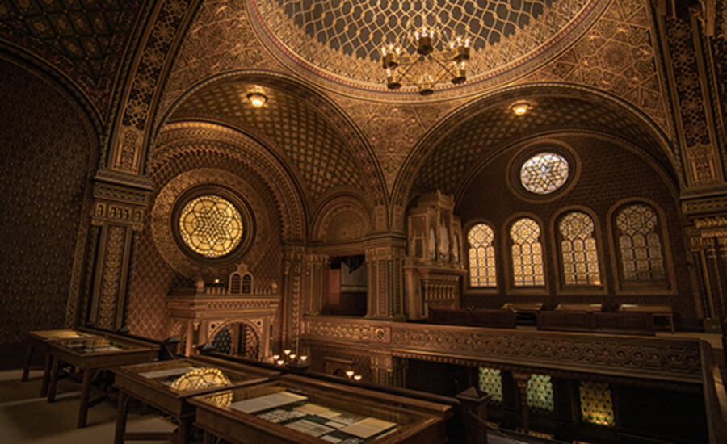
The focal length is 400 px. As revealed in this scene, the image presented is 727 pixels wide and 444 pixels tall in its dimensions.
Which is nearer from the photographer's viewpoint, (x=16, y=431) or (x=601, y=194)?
(x=16, y=431)

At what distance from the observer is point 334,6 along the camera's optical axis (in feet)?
33.3

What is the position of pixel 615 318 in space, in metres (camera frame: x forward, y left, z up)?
(8.75, -5.55, -2.12)

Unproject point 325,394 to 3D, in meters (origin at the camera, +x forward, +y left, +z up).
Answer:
(2.81, 0.27, -1.22)

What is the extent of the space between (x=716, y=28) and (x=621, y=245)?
870 centimetres

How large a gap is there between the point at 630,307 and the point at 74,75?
14.0 m

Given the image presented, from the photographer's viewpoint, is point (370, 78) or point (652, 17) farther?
point (370, 78)

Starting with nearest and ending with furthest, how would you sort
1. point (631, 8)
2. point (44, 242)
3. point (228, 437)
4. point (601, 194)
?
point (228, 437)
point (44, 242)
point (631, 8)
point (601, 194)

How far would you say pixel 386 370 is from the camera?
11234 millimetres

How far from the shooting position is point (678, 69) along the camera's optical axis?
808cm

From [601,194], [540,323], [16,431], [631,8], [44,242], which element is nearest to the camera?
[16,431]

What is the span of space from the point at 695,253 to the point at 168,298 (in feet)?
45.4

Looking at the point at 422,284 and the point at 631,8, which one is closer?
the point at 631,8

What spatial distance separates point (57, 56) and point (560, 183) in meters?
13.3

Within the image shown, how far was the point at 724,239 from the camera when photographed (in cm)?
807

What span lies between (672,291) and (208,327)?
12439 mm

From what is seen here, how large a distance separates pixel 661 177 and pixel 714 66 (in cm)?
444

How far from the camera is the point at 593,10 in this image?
861 centimetres

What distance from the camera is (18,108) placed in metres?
6.61

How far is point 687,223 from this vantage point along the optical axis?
34.8 ft

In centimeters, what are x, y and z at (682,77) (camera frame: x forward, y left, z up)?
(809, -649, 294)

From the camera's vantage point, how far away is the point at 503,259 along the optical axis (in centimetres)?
1371

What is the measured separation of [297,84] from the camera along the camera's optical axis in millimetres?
10273
